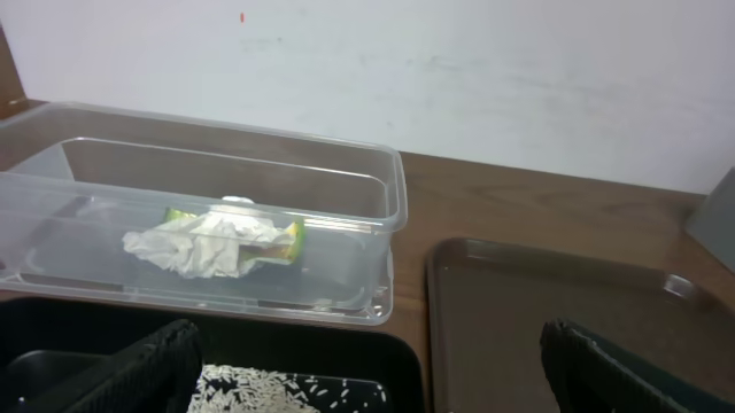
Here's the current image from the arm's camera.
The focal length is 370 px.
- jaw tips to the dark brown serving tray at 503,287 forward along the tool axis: 0.222 metres
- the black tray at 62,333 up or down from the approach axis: Down
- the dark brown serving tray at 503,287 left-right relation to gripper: Right
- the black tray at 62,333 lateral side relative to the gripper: Left
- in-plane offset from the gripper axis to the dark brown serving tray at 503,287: Right: 0.131 metres; down: 0.158 metres
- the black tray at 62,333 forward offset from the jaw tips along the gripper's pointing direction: 0.110 metres
